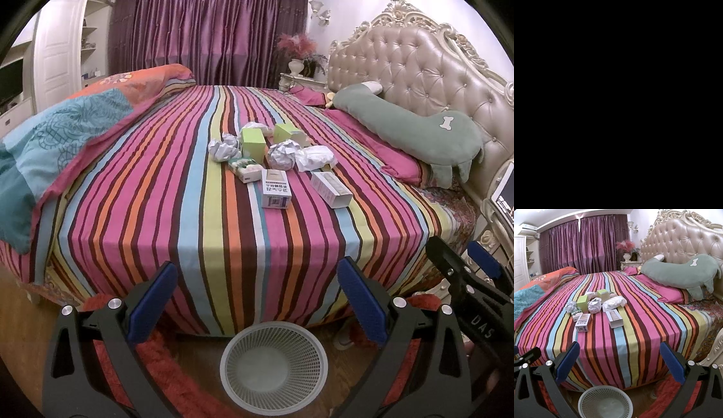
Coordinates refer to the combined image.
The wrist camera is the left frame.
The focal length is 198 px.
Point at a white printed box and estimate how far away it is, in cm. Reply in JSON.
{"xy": [275, 188], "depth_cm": 32.7}
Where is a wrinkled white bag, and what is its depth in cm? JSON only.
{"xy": [313, 157], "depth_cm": 44.2}
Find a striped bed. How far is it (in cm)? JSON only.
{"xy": [205, 225], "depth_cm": 30.0}
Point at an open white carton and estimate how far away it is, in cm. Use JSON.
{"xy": [332, 190], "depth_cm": 34.2}
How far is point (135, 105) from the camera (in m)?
0.597
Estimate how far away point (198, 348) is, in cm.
52.2
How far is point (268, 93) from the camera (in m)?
1.302
